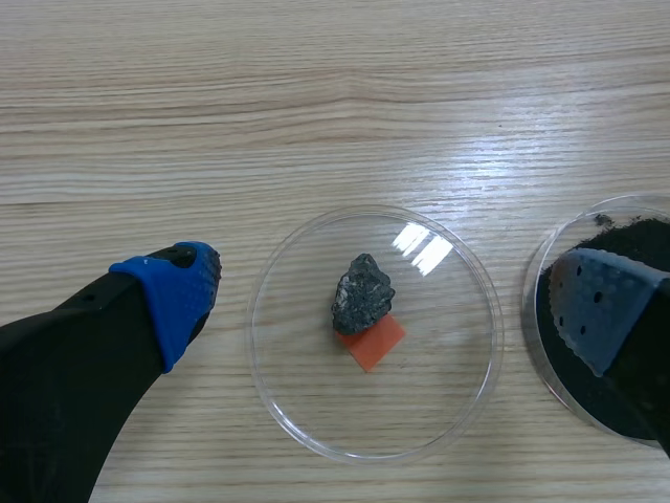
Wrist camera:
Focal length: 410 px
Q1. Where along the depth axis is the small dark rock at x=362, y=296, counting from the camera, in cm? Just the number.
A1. 14.7

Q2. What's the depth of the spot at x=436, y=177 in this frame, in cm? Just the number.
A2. 17.6

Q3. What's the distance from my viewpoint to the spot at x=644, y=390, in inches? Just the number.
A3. 3.1

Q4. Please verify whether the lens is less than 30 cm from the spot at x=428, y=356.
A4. Yes

